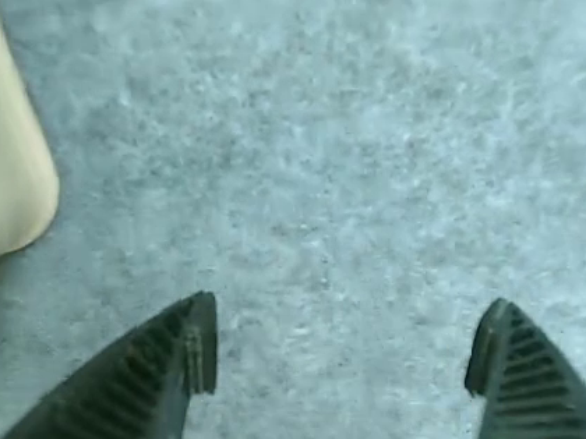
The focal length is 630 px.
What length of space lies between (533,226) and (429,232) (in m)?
0.026

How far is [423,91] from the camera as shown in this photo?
5.82 inches

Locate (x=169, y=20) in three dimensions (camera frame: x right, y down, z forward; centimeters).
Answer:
(-2.7, -4.4, 13.7)

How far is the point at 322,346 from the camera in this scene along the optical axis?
171mm

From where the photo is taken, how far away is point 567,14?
144 mm

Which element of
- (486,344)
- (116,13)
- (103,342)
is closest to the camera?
(486,344)

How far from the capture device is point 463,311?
17.0 cm

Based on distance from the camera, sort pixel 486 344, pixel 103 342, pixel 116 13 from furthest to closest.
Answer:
1. pixel 103 342
2. pixel 116 13
3. pixel 486 344

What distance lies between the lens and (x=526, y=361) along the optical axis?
10.6cm

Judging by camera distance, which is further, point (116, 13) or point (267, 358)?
point (267, 358)

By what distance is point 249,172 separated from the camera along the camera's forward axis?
152 millimetres

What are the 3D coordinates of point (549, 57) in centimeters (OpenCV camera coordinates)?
(5.9, -3.7, 14.7)

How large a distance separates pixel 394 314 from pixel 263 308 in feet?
0.114

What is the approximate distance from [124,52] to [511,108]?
91mm

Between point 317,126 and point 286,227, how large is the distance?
27 millimetres

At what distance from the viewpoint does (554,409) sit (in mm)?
95

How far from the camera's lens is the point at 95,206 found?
6.00 inches

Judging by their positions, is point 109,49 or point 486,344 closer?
point 486,344

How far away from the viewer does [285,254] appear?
16.0cm

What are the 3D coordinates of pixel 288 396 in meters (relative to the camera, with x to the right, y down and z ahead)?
(-0.001, 0.049, 0.176)

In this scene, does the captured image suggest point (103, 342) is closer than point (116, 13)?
No

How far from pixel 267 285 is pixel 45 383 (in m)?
0.067
